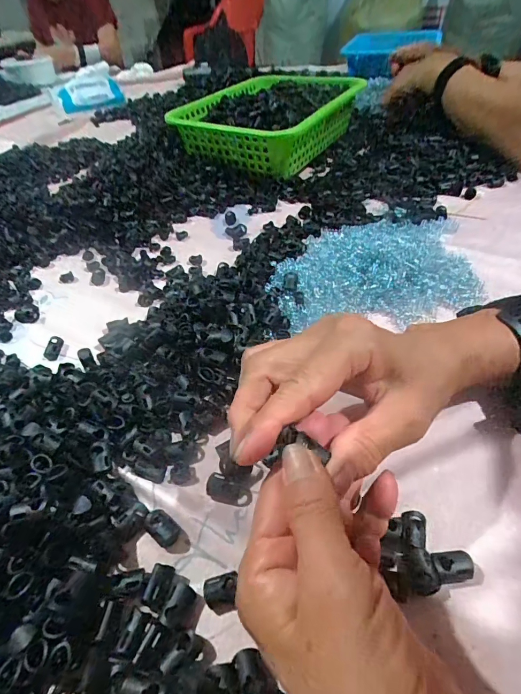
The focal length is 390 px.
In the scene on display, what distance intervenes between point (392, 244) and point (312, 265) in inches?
3.47

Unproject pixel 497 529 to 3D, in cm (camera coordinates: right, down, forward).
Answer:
(13.4, 10.3, 22.1)

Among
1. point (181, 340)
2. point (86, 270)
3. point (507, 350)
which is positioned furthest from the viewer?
point (86, 270)

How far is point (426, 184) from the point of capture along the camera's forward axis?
51.3 cm

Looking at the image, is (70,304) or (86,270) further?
(86,270)

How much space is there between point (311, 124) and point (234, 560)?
52.4cm

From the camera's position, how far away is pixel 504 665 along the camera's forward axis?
0.18 m

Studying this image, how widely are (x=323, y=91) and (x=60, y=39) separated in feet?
4.04

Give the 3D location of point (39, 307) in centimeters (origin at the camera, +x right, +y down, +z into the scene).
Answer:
(-22.5, -4.0, 39.9)

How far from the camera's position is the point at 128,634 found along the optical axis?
0.19 metres

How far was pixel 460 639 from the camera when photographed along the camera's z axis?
18.5 centimetres

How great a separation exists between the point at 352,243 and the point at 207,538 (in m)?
0.31

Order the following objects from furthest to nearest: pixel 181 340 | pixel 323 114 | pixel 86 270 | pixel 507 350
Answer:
pixel 323 114
pixel 86 270
pixel 181 340
pixel 507 350

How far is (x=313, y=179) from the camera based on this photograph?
0.55m

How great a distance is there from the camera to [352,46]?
868 millimetres

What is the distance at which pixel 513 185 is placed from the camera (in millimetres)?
505

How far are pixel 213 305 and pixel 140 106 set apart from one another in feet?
2.46

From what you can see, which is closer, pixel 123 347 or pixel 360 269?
pixel 123 347

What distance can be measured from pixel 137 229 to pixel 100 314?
15.2 cm

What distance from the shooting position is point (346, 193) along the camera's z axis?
516 mm

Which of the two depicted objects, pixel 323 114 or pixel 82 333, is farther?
pixel 323 114

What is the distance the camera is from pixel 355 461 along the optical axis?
181mm

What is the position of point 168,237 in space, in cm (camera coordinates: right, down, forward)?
(-11.3, -13.6, 48.3)
